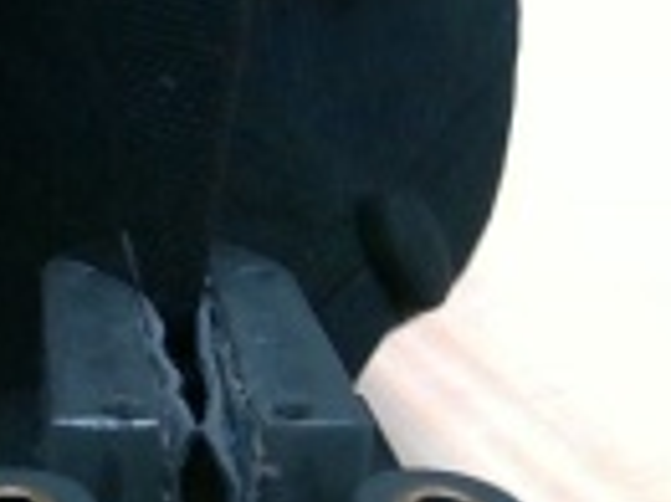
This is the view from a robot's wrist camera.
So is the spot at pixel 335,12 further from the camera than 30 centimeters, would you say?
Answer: nope
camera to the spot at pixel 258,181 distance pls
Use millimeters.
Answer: about 139 millimeters
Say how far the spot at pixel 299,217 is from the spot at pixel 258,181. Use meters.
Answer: about 0.009 meters
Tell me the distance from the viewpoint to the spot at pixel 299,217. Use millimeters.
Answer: about 146 millimeters
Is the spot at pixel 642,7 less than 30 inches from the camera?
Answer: yep
